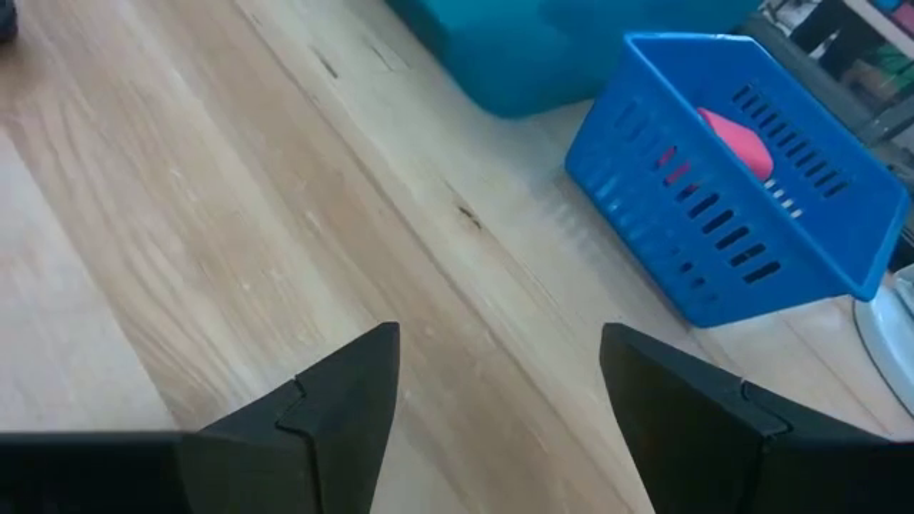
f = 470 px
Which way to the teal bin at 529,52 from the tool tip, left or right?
right
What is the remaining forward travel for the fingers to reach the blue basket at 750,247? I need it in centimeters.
4.8
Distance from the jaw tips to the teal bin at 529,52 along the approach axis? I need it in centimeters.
9.6
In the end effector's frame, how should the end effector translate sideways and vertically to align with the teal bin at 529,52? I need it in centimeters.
1.6 right, then 6.8 up
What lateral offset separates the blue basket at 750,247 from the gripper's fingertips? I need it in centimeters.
8.5 right
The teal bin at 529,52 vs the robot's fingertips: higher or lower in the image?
higher
